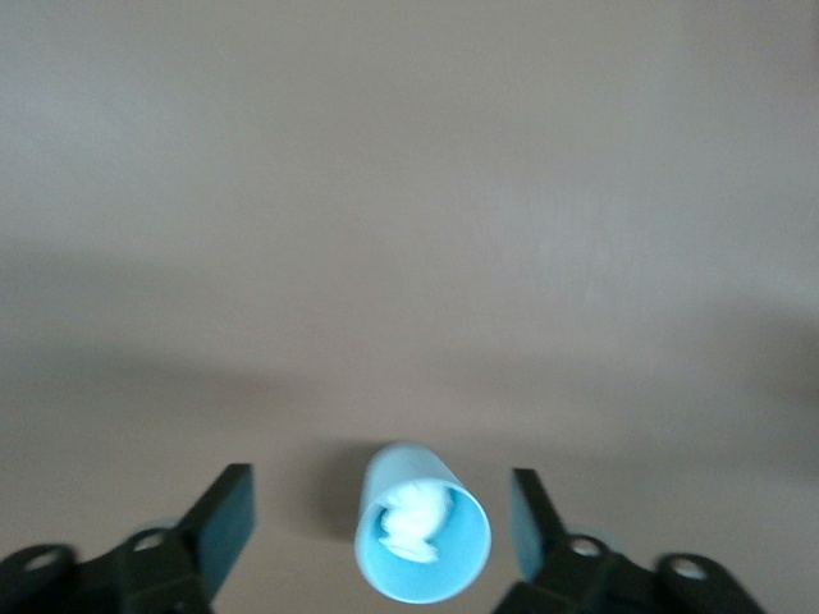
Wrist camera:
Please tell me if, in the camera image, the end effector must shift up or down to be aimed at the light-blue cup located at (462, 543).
Go down to aim at the light-blue cup.
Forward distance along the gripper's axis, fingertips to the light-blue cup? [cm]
13.1 centimetres or so.
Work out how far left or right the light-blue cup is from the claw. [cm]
I'd say 4.0 centimetres to the right.
